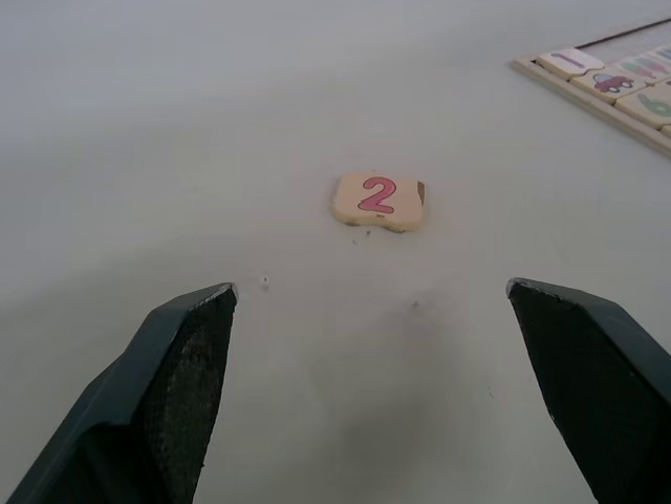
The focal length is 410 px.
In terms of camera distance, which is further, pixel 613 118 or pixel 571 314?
pixel 613 118

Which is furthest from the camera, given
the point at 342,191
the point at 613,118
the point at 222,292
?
the point at 613,118

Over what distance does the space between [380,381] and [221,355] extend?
0.151 feet

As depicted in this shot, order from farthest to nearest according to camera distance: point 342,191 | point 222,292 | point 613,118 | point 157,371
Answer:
point 613,118 > point 342,191 > point 222,292 > point 157,371

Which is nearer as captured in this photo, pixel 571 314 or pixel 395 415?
pixel 571 314

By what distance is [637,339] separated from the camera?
6.5 cm

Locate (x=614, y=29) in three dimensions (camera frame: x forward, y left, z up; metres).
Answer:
(0.269, -0.184, 0.146)

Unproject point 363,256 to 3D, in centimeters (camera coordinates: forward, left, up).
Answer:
(14.2, -0.9, -0.2)

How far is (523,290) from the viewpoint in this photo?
95mm

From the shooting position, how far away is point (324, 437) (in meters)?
0.103

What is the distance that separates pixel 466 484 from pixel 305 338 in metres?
0.055

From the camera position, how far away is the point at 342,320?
0.126 m

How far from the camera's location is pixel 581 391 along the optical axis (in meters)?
0.072

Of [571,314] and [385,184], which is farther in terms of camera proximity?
[385,184]

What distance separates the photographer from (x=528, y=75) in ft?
0.754

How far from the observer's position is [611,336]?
0.217 ft

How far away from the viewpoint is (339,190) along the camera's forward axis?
0.161m

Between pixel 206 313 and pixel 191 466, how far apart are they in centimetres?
2.7

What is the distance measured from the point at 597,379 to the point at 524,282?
0.102 ft

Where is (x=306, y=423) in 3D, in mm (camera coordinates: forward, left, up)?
(104, 7, -44)

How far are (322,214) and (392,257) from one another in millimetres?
31

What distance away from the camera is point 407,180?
0.549ft

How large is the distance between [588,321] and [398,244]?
0.080m
